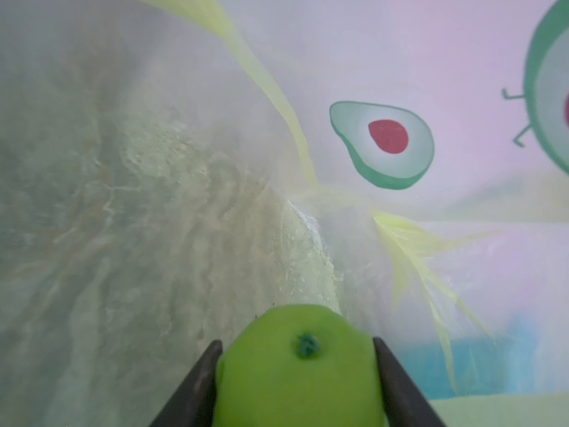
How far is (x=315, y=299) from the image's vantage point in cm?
21.7

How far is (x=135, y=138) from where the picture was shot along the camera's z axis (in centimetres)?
15.0

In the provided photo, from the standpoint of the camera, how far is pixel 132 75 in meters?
0.153

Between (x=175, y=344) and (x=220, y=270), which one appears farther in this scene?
(x=220, y=270)

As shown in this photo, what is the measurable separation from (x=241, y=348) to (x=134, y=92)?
0.142m

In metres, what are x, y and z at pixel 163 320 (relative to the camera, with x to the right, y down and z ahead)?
(-0.064, 0.052, 0.148)

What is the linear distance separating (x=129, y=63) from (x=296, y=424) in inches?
7.00

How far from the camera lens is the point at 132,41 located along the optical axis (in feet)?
0.508

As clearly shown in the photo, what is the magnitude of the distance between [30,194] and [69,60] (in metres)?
0.065

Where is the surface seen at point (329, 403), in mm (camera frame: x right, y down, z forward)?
(12, 45, 70)

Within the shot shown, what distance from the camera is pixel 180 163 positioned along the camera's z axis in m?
0.164

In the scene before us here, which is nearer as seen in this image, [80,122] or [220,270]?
[80,122]

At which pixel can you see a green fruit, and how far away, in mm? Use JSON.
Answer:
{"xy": [298, 378], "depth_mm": 74}

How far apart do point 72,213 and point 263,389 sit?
117 mm

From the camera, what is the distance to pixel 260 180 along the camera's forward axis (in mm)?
200

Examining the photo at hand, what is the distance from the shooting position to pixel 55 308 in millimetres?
122

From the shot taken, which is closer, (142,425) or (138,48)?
(142,425)

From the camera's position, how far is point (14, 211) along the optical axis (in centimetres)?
11.7
